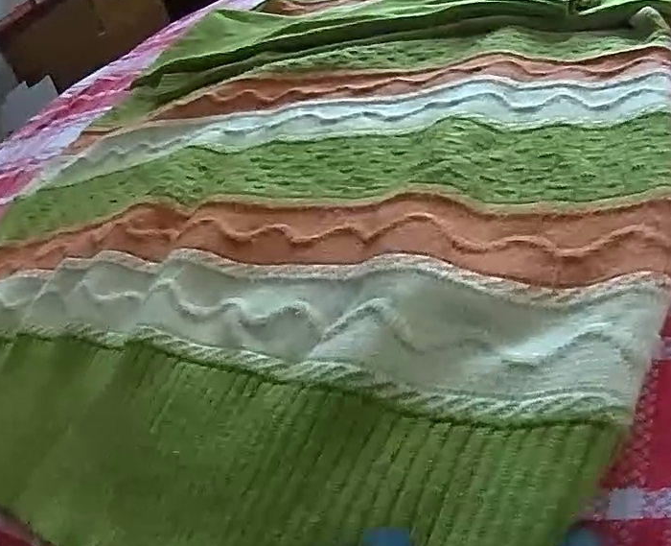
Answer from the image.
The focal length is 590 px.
How far is point (30, 235) from where the picture was taken?
=> 31.2 cm
Can you tell if point (268, 226) is closer to the camera than point (529, 312)? True or false?
=> false
Estimate the camera's range to point (198, 56).
=> 41.5 cm
Distance from camera: which is greater, point (23, 224) or point (558, 340)?
=> point (23, 224)
depth from camera for point (667, 123)
=> 18.0 cm
